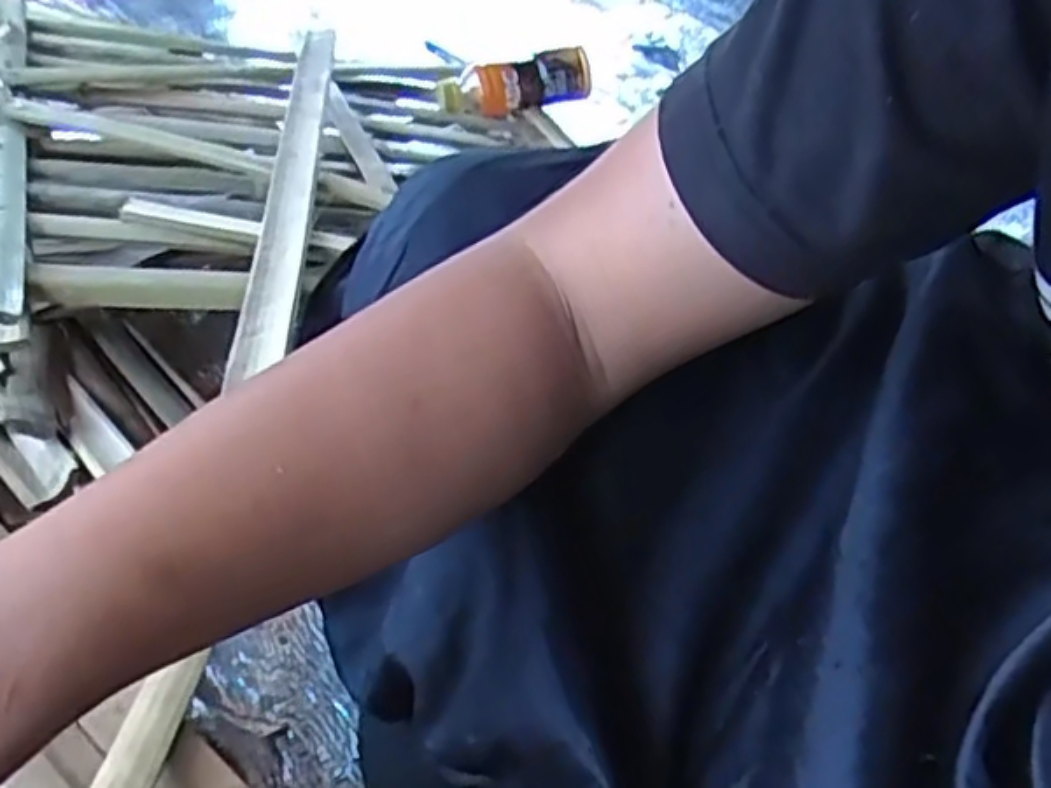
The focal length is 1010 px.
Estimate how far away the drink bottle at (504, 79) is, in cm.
94.2
